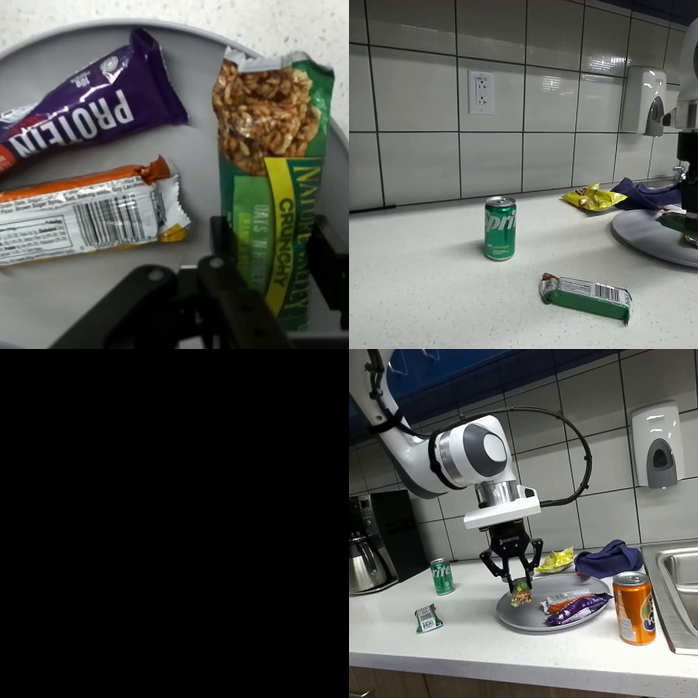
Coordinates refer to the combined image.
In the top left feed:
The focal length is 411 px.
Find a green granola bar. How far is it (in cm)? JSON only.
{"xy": [272, 122], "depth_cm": 14.2}
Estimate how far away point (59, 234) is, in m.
0.209
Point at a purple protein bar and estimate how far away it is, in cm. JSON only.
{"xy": [72, 122], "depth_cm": 19.2}
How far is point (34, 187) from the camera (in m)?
0.211
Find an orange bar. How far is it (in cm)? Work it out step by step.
Location: (72, 223)
Edge pixels: (64, 178), (80, 253)
Size in pixels = √((80 − 64)² + (253 − 178)²) = 77 px
Real size ≈ 3.9 cm
Depth = focal length × real size / size in pixels = 411 × 3.9 / 77 = 20.8 cm
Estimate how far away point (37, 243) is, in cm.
21.1
